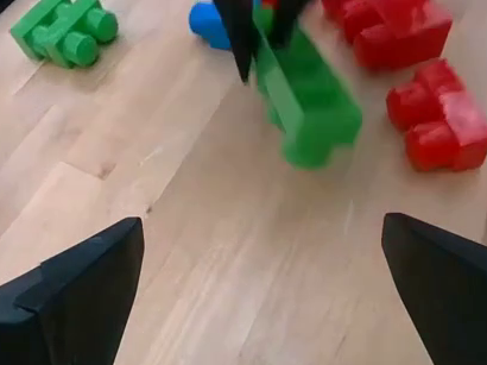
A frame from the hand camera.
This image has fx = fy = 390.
Seen in the photo, is the green block near [59, 31] positioned left or right of the small blue block near [204, 21]?
=> left
Which vertical direction in the image takes the gripper away from the green block near [59, 31], down or up?
=> down
